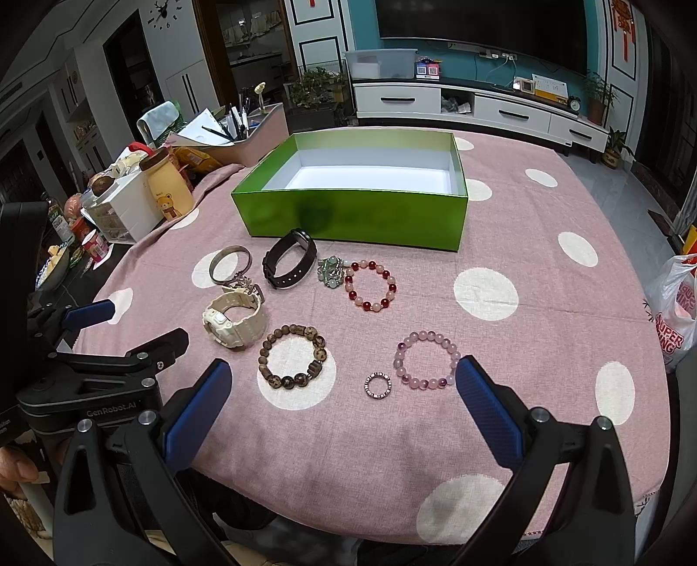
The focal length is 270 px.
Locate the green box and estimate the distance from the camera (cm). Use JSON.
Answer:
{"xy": [349, 218], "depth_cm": 29.1}

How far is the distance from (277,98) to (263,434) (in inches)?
161.58

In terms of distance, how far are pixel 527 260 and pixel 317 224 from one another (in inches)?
10.12

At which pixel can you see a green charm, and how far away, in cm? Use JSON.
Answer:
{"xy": [330, 270], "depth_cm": 28.7}

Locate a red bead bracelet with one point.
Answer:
(370,284)

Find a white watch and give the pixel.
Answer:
(235, 320)

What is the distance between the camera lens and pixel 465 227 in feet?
1.028

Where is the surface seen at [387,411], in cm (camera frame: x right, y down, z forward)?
(3.4, 10.1, 19.2)

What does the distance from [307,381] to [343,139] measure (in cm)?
38.2

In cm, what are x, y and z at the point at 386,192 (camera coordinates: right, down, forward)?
(4.1, -8.9, 25.2)

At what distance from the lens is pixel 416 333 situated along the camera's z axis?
0.227 m

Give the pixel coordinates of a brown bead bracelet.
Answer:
[292,364]

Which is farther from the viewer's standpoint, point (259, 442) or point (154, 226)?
point (154, 226)

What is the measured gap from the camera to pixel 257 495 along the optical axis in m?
0.155

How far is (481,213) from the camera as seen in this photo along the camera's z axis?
1.080 ft

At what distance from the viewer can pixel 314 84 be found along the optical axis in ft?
5.232

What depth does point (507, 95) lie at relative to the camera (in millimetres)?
1218

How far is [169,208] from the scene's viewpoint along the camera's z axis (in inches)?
16.39

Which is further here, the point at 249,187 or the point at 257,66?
the point at 257,66

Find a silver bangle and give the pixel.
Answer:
[230, 263]

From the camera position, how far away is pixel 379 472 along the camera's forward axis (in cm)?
16.2

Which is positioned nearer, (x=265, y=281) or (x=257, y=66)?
(x=265, y=281)

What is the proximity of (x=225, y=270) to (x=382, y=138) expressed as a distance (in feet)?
1.039
